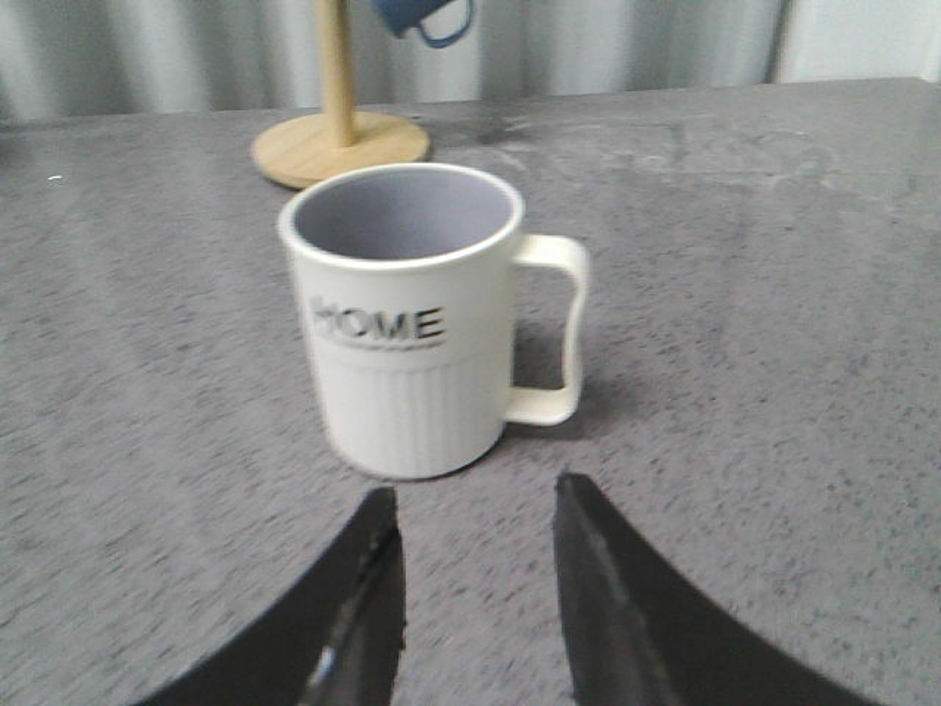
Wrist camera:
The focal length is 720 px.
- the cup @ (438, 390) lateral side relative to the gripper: left
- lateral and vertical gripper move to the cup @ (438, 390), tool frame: left by 0.014 m and down by 0.038 m
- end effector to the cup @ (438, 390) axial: 0.136 m
